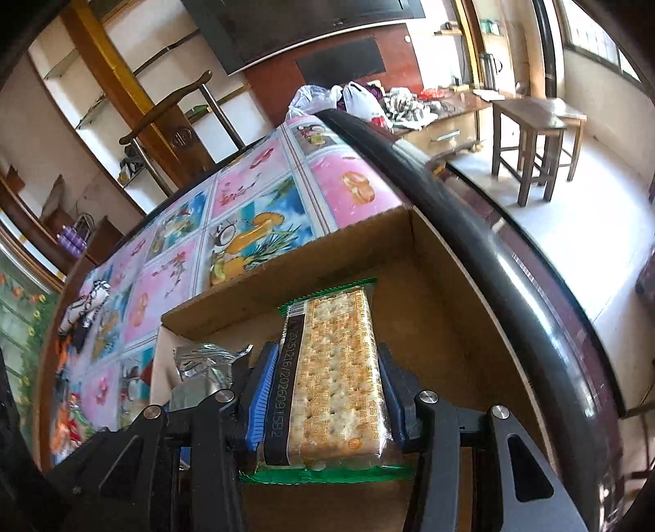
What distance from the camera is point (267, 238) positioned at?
0.237 meters

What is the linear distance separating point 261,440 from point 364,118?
1277 mm

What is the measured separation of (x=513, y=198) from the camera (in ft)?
3.321

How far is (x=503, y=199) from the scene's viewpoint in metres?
1.040

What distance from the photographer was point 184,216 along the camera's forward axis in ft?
1.198

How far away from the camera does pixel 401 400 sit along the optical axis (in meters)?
0.076

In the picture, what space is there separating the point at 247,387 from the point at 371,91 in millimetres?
1566

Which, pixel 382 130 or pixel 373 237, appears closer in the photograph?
pixel 373 237

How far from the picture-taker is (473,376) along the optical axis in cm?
10.3

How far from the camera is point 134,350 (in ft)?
0.750

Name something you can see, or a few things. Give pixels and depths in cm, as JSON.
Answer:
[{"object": "foil packet", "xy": [205, 360], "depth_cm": 14.2}]

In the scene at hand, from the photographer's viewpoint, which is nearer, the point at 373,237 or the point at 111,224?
the point at 373,237

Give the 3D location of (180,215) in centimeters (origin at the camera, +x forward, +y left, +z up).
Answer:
(37.8, 25.0, 11.8)

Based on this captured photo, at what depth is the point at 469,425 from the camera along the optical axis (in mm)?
65

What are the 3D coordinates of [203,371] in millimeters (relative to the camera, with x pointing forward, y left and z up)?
(137, 75, -55)

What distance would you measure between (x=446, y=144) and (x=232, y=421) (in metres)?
1.631

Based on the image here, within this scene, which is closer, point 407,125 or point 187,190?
point 187,190
